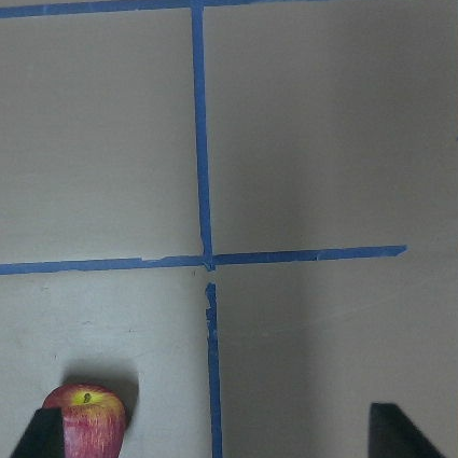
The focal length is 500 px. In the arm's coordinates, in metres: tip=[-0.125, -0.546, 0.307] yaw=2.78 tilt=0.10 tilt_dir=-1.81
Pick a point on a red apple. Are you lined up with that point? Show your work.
Red apple: pixel (93, 412)
Going straight down, the gripper lands at: (194, 292)
Offset right in the picture ≈ -0.087 m
Offset up in the picture ≈ -0.092 m
Picture right, in the arm's axes = (cos(yaw), sin(yaw)) = (cos(2.78), sin(2.78)) = (-0.935, 0.354)
Picture up, in the arm's axes = (-sin(yaw), cos(yaw)) = (-0.354, -0.935)
Move = offset right * picture right + offset up * picture up = -0.087 * (-0.935, 0.354) + (-0.092) * (-0.354, -0.935) = (0.114, 0.055) m
Target = tip + move = (-0.125, -0.546) + (0.114, 0.055) = (-0.011, -0.491) m
Distance to move = sqrt(0.114^2 + 0.055^2) = 0.127 m
Lined up (within 0.02 m)? 0.127 >= 0.02, so no
